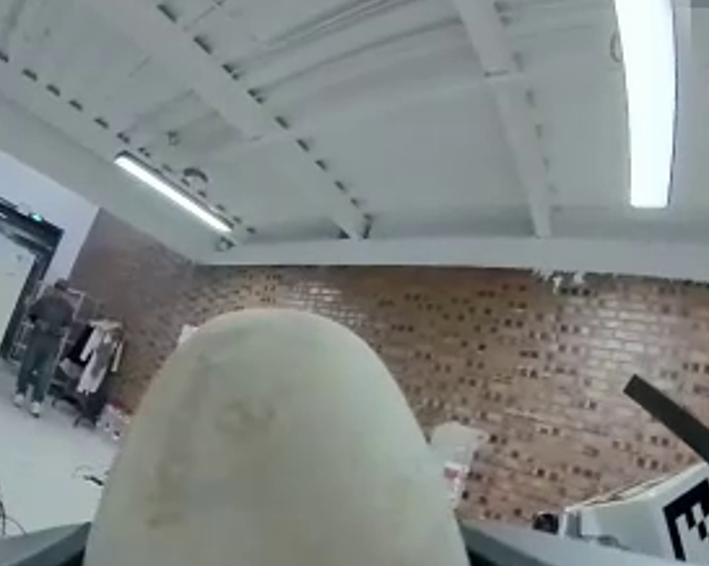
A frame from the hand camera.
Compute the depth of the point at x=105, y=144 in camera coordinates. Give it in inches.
The point at x=105, y=144 sits about 120.8in away.
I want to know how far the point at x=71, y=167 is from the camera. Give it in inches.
It's roughly 124.6in from the lens.
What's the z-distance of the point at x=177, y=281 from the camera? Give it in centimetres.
Roughly 470.3cm from the viewpoint.
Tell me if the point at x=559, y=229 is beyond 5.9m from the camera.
no
